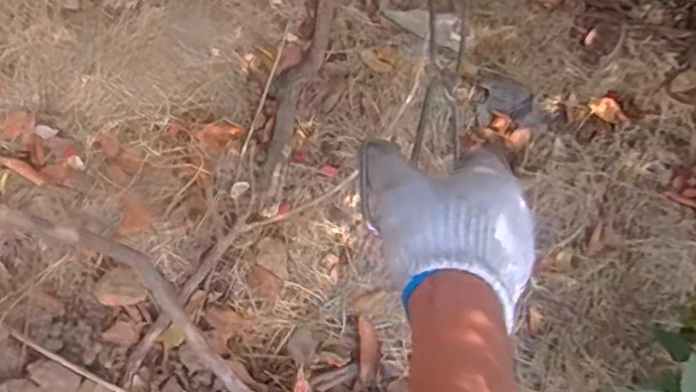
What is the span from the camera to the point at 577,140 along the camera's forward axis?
757mm

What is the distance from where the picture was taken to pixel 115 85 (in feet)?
2.255

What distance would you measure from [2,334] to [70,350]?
0.076 m

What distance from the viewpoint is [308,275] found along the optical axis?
27.01 inches

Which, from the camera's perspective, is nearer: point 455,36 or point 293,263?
point 293,263

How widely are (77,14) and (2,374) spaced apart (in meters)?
0.437

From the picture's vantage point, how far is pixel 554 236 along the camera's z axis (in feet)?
2.386

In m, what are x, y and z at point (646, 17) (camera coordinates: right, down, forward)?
(0.368, -0.225, 0.807)

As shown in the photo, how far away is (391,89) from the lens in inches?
28.92

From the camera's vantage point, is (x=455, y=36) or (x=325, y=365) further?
(x=455, y=36)

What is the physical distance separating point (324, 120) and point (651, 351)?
17.57 inches

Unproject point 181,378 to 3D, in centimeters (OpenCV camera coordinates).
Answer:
(-19.0, 20.8, 65.1)

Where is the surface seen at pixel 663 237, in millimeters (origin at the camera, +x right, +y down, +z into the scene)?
(355, 47, 738)

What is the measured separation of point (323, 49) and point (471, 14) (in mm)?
198

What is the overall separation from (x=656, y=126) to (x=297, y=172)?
44.3 centimetres

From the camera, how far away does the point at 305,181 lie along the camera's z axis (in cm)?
71.0

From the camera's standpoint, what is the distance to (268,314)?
67.6 centimetres

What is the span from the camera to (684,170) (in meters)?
0.775

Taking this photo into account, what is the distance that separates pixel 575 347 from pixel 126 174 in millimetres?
555

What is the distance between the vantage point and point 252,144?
70.0 centimetres

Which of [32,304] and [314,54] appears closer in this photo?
[32,304]
